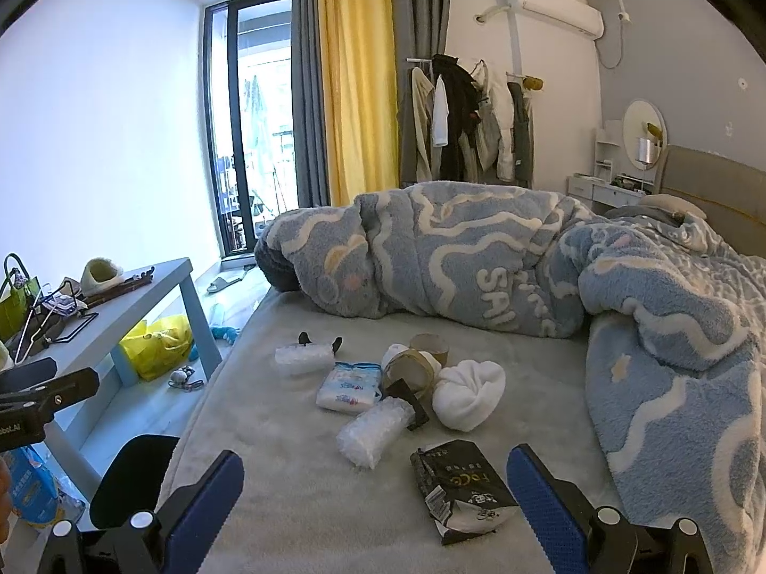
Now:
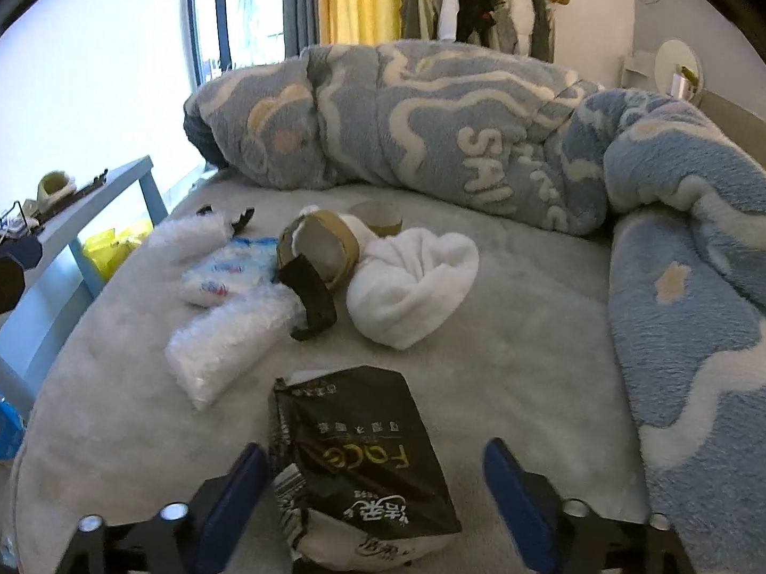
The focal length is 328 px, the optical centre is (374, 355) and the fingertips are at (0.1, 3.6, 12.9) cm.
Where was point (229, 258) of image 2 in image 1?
[347, 378]
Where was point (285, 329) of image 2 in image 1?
[405, 424]
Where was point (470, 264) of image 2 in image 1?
[501, 380]
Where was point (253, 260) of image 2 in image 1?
[365, 381]
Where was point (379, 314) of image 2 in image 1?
[457, 413]
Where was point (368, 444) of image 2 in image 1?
[470, 473]
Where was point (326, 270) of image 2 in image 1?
[415, 387]
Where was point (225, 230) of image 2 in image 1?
[332, 356]
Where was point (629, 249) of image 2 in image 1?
[597, 348]
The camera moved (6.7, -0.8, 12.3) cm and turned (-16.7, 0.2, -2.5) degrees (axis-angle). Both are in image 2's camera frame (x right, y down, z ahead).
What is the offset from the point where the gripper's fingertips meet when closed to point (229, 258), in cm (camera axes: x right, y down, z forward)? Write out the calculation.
Same point in image 1: (347, 378)
Lens distortion: too large to triangulate
Depth ≈ 19.0 cm
Right of the camera ≈ -9.3 cm
Down from the camera ≈ -6.3 cm
From the fingertips = (right, down, depth) - fingertips = (-9.3, -6.3, 19.0) - (0.1, 3.6, 12.9) = (-9.4, -9.9, 6.1) cm
If I closed now, would that point be between the fingertips? no
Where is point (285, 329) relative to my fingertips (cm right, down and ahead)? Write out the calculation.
Same point in image 1: (405, 424)
Lens distortion: small
Without the rotation = (405, 424) rotated by (16.7, -0.2, 2.5) degrees = (402, 329)
Disparity in x = 402 - 285 = 117 px
Pixels from centre = 402 - 374 = 28 px
Depth = (focal length · move right - pixels from centre · move ahead) / disparity = (328 · 6.7 - 28 · 12.3) / 117 = (2197.6 - 344.4) / 117 = 1853.2 / 117 = 15.8 cm
Right of the camera = (x - centre x) · depth / focal length = (285 - 374) · 15.8 / 328 = -4.3 cm
Down from the camera = (y - centre y) · depth / focal length = (329 - 355) · 15.8 / 328 = -1.3 cm
From the fingertips = (right, down, depth) - fingertips = (-4.3, -1.3, 15.8) - (0.1, 3.6, 12.9) = (-4.4, -4.9, 2.9) cm
If I closed now, would that point be between the fingertips? no
